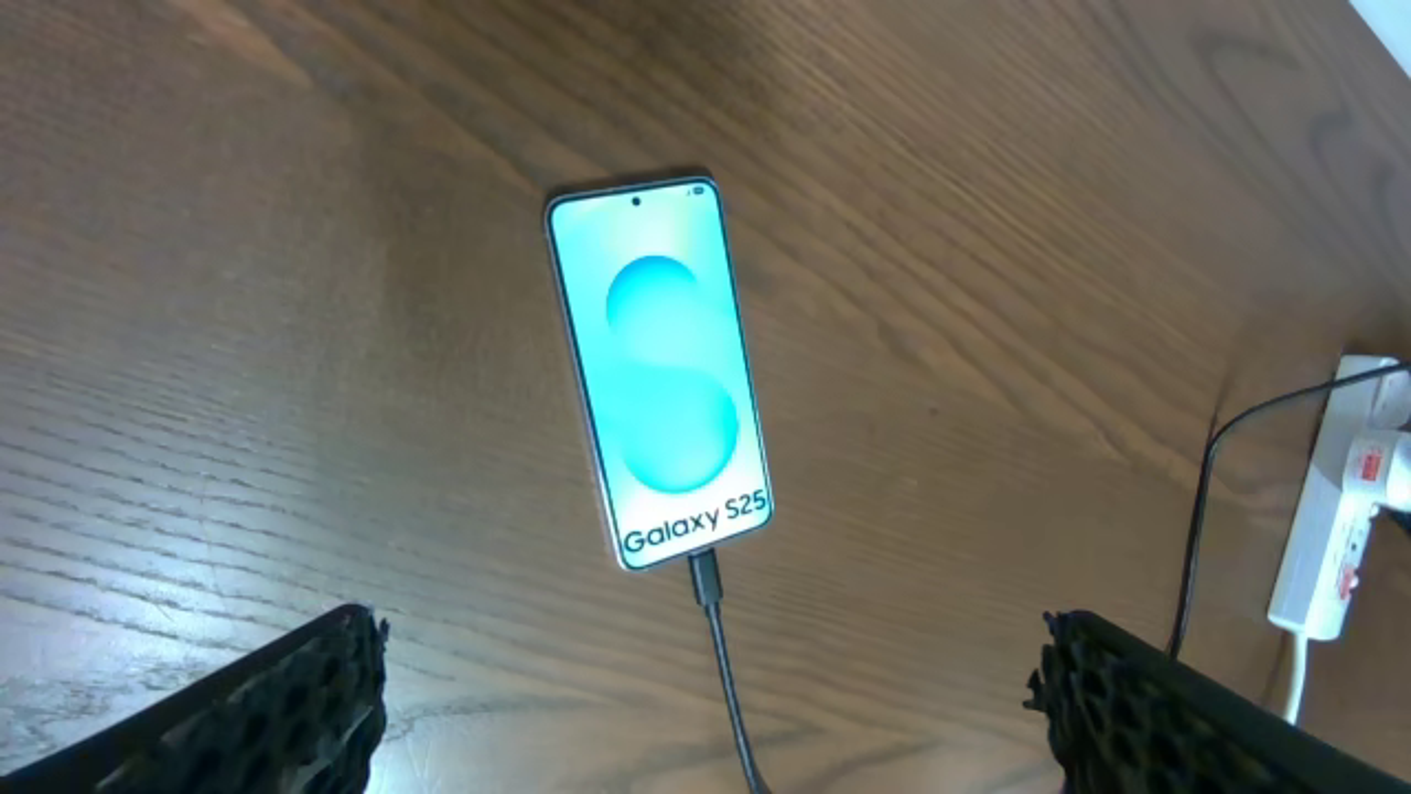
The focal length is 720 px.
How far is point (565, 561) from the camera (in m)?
0.277
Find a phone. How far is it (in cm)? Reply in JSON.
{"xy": [640, 245], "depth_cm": 26.9}
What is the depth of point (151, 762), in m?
0.061
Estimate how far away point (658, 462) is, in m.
0.281
